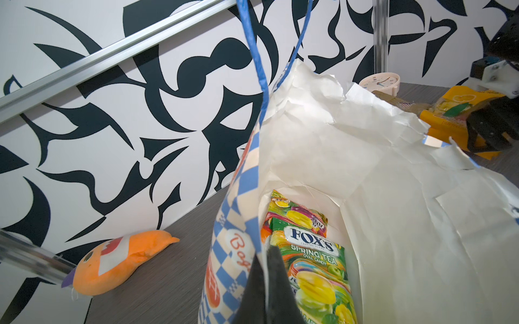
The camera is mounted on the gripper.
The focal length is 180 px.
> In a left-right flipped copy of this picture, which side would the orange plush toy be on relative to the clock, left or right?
Right.
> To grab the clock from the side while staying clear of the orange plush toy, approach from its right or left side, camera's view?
Right.
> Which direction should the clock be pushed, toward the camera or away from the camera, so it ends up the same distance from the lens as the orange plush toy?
Toward the camera.
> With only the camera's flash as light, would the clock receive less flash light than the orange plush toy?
Yes.
